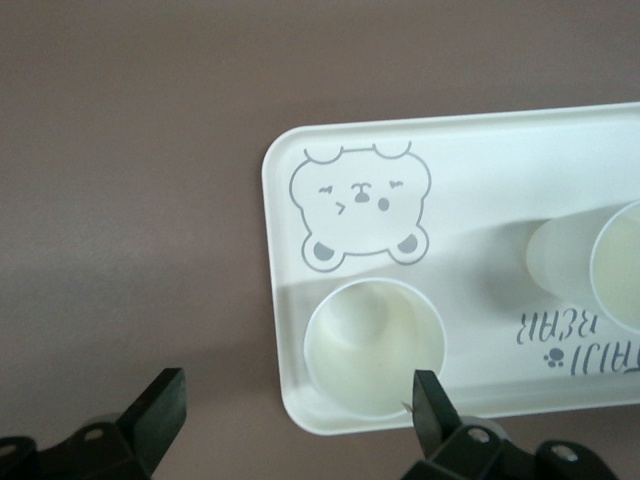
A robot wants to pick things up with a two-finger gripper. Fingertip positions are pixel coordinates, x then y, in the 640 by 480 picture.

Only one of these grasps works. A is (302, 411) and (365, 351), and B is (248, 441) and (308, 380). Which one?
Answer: A

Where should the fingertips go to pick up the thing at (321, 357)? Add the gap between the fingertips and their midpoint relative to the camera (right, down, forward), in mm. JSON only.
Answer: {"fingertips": [[296, 376], [339, 354]], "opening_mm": 34, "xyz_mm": [-4, 86, 275]}

